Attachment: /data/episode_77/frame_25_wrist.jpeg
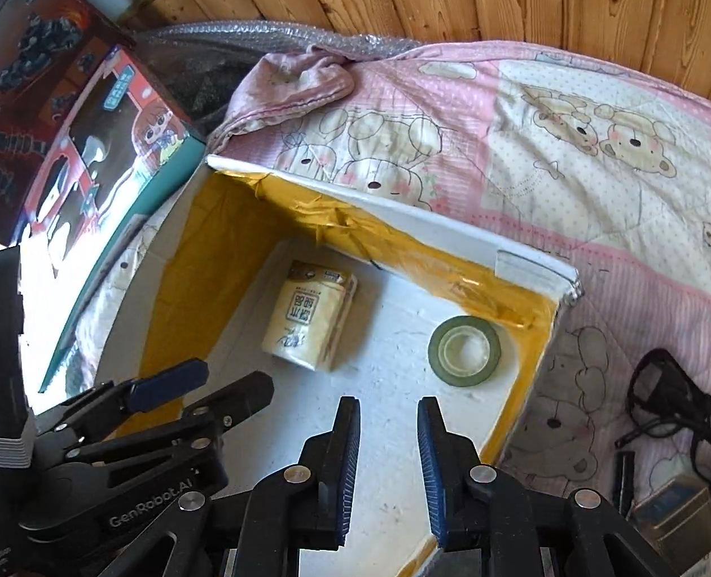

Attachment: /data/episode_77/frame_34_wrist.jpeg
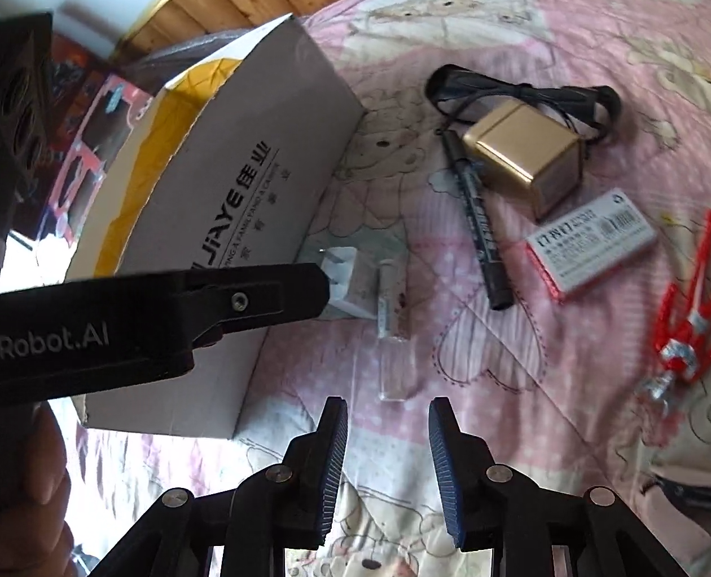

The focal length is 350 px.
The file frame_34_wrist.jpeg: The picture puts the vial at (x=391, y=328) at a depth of 19 cm.
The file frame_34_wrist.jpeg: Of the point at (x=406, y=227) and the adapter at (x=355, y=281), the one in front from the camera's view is the adapter at (x=355, y=281).
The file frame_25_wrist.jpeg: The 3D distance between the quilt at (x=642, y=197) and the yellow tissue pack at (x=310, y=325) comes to 28 cm.
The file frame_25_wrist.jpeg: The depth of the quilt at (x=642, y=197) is 20 cm.
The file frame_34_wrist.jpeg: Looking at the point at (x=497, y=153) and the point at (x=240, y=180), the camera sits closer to the point at (x=497, y=153).
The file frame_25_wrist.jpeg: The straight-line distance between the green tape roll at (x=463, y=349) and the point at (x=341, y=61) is 38 cm.
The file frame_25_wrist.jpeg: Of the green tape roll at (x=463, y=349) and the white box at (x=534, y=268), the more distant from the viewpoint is the green tape roll.
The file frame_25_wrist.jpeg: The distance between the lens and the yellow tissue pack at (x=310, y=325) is 24 cm.
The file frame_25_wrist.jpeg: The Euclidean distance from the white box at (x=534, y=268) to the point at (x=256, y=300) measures 23 cm.
